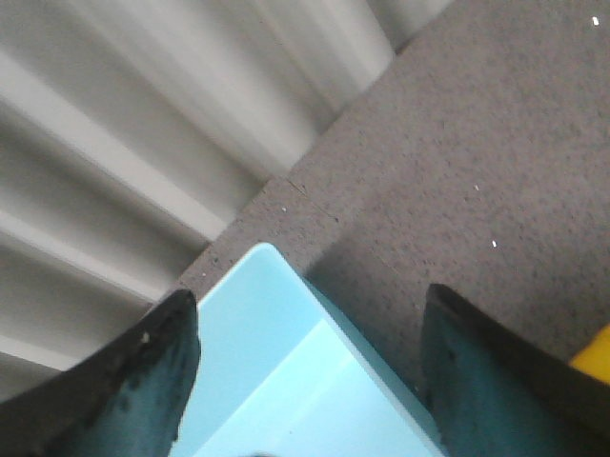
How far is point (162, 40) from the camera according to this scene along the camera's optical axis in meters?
0.428

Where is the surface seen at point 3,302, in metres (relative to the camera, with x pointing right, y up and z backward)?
(-0.292, -0.090, -0.457)

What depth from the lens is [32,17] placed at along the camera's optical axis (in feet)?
1.235

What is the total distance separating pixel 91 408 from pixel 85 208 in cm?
44.4

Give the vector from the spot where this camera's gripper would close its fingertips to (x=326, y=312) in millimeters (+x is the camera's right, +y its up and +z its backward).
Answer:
(11, -21, -131)

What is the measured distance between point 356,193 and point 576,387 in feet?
1.176

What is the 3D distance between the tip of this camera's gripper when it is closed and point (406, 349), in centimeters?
22.5

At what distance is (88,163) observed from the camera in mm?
452

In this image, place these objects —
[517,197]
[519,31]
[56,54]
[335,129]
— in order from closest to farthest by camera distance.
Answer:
[517,197] → [56,54] → [519,31] → [335,129]

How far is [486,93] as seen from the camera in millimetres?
407

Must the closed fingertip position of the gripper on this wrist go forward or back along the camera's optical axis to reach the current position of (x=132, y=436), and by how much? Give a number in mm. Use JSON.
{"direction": "back", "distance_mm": 39}

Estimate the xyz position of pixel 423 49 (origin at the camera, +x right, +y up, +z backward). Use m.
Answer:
(0.121, 0.164, -0.485)

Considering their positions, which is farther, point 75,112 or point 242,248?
point 242,248

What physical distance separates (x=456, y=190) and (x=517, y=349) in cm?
30.1

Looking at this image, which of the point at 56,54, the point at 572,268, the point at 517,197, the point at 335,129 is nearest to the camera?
the point at 572,268

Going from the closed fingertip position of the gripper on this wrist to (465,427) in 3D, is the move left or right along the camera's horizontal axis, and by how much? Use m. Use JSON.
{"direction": "right", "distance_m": 0.030}

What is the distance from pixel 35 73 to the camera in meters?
0.372

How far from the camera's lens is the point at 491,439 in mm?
78

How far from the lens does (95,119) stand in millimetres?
408

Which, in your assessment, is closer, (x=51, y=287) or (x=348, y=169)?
(x=348, y=169)

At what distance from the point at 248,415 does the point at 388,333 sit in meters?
0.125

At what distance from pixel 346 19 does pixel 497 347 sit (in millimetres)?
450

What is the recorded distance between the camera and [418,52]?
0.486 meters

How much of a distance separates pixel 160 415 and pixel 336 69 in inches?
18.55

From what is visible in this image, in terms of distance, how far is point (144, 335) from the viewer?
0.086 m

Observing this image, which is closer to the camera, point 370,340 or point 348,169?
point 370,340

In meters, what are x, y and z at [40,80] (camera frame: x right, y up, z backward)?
(-0.210, 0.102, -0.376)
